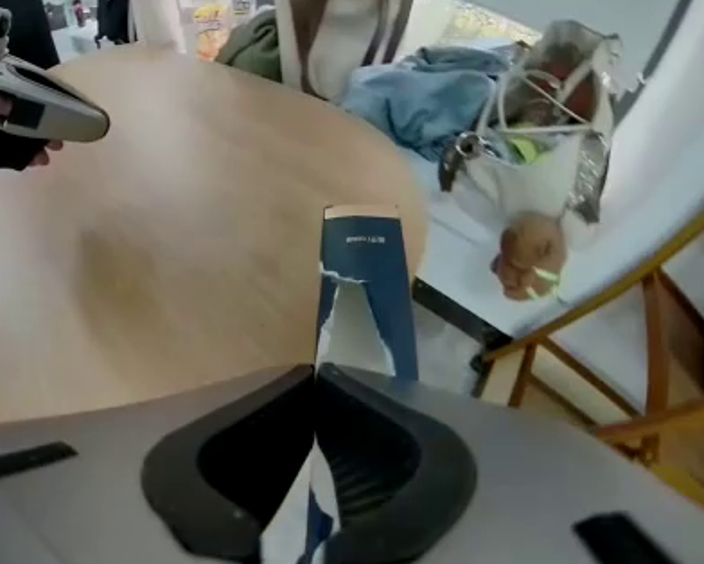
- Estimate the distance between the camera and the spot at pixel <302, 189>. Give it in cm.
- That's 24.1 centimetres.
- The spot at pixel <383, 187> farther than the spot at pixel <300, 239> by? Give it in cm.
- 4.7 centimetres behind.
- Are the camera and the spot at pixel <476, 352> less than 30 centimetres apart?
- No
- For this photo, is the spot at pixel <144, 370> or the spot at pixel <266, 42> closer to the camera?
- Pretty sure it's the spot at pixel <144, 370>.
